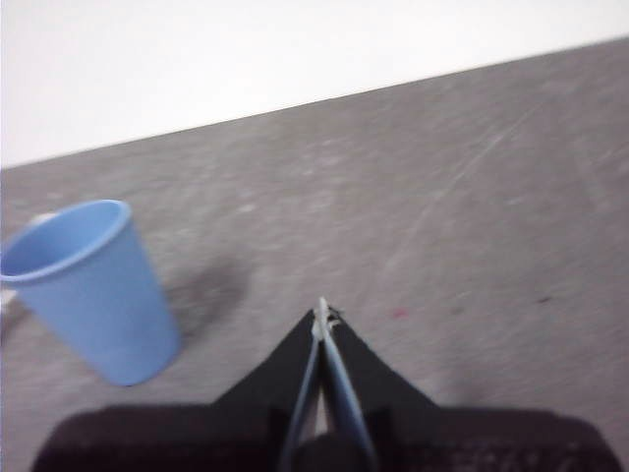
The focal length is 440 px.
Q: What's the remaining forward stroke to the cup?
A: 106 mm
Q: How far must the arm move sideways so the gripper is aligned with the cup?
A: Left: 128 mm
